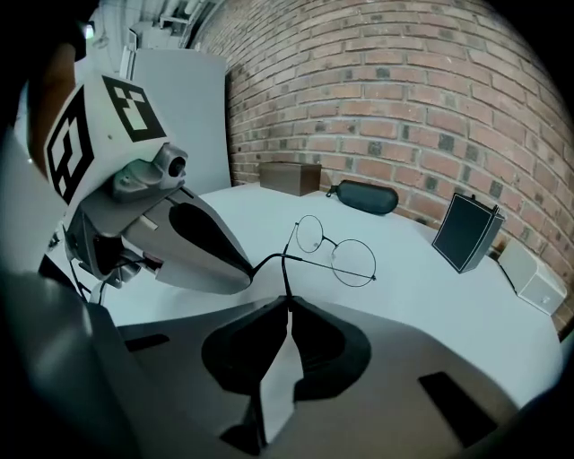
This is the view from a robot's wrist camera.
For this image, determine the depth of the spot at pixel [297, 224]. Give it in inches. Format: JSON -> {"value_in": 10.8}
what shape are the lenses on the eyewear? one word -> round
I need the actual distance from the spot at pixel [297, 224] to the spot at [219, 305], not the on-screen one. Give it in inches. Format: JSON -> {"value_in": 7.7}
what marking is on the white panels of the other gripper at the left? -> black and white square markers
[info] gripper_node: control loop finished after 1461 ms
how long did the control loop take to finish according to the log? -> the control loop finished after 1461 ms.
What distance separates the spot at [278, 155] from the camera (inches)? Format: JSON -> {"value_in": 22.0}
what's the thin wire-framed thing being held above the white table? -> it's a pair of glasses.
